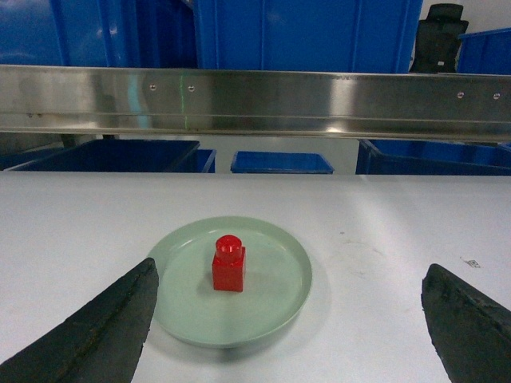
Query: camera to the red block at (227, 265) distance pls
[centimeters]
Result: Depth: 31.5cm.
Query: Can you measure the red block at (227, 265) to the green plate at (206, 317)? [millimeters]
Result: Roughly 53mm.
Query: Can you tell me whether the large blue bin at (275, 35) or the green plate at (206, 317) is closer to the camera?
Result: The green plate is closest.
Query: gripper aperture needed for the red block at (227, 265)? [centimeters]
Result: About 3.2cm across.
